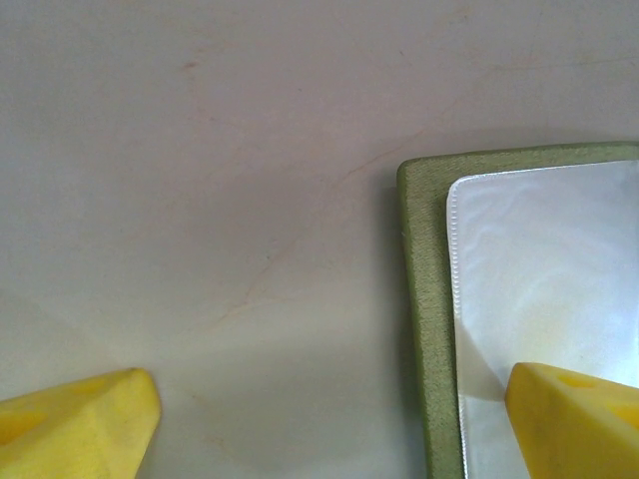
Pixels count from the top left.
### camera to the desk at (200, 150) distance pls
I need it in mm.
93 millimetres

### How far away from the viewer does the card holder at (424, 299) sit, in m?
0.099 metres

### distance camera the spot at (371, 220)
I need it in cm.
10.1 centimetres

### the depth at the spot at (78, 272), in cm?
9.0 centimetres

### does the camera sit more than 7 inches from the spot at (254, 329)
no

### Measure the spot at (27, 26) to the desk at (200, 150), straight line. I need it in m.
0.045 metres

